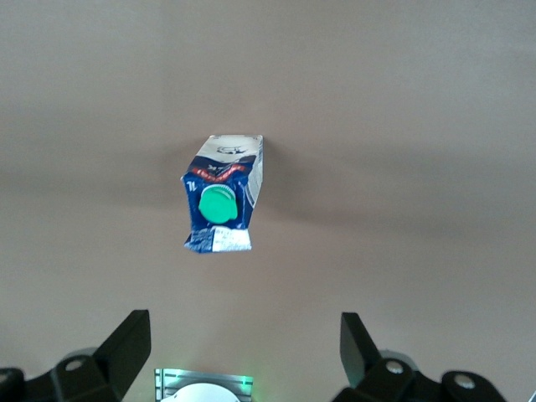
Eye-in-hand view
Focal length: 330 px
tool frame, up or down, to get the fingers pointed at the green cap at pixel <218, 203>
up
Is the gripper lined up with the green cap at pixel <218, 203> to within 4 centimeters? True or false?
false
